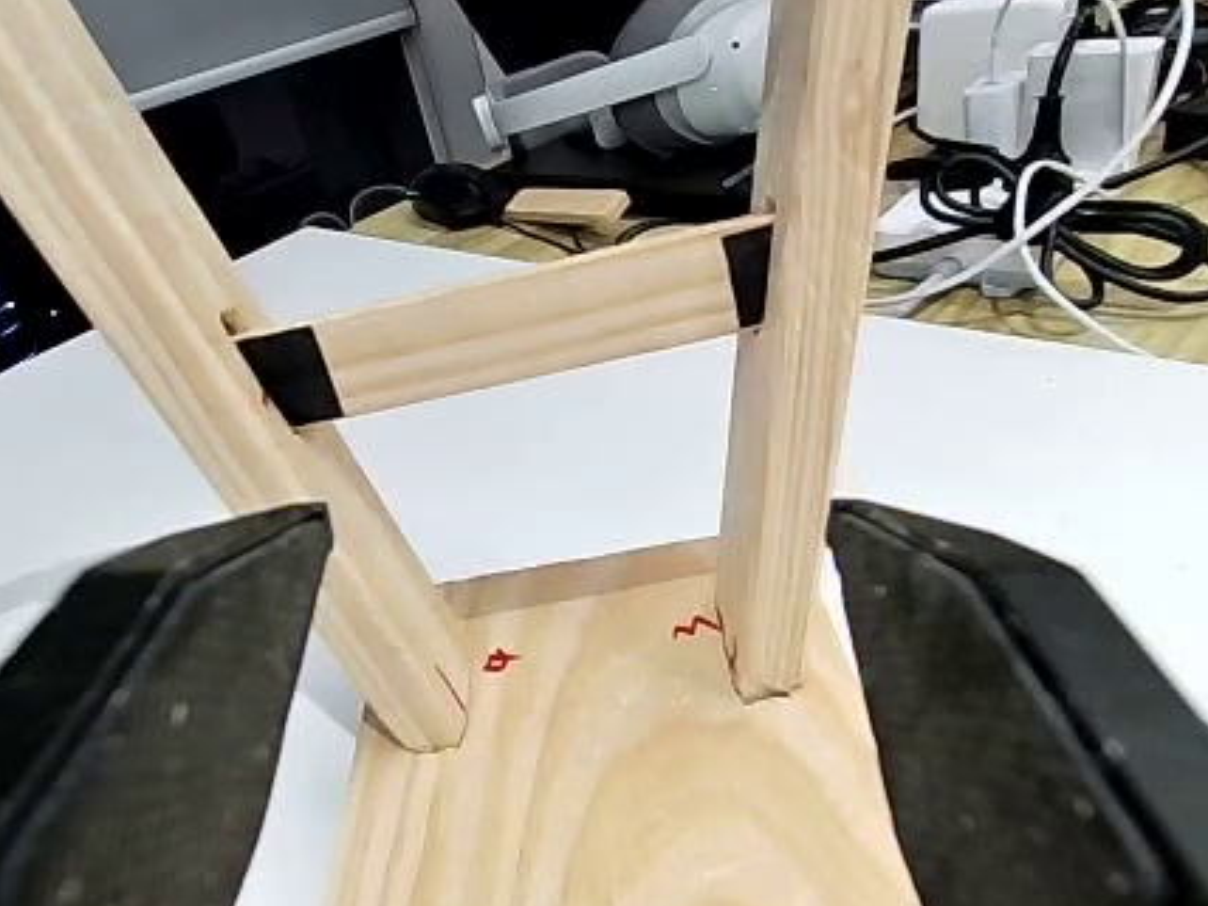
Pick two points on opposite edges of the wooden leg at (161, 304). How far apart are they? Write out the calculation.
True span ~ 2.9 cm
Edge pixels: (111, 339), (226, 262)
Span in the image = sqrt((226 - 111)**2 + (339 - 262)**2) = 138 px
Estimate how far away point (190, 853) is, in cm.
6.8
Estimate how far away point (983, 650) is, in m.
0.066
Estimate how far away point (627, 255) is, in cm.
18.0
